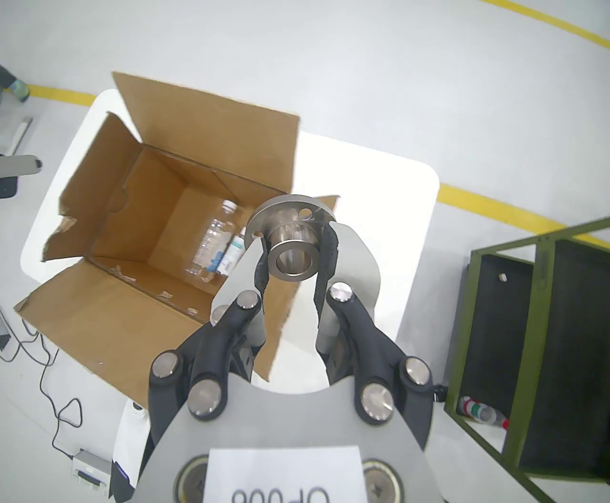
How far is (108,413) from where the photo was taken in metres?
1.052

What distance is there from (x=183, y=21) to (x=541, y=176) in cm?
234.4

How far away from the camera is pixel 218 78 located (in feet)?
4.307

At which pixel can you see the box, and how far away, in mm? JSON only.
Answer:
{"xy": [96, 309], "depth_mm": 323}

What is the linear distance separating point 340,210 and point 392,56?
131.1 centimetres

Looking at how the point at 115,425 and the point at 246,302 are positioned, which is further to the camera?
the point at 115,425

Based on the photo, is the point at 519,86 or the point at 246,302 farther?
the point at 519,86

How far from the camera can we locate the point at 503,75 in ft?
3.813

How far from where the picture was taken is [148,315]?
1.088 feet

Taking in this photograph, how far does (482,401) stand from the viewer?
83.6 centimetres

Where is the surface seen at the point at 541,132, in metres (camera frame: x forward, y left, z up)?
(1.093, -1.294, 0.587)

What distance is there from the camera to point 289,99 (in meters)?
1.251

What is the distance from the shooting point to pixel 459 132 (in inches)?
44.59

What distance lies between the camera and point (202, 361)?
0.067 meters

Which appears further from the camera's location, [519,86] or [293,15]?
[293,15]

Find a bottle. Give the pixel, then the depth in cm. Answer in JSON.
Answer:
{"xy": [481, 411], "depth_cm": 74.2}

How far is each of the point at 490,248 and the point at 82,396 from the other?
2.028m

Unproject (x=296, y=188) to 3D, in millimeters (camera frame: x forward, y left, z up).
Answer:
(530, 7, 124)

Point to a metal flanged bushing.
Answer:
(290, 239)

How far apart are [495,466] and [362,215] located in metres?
1.360
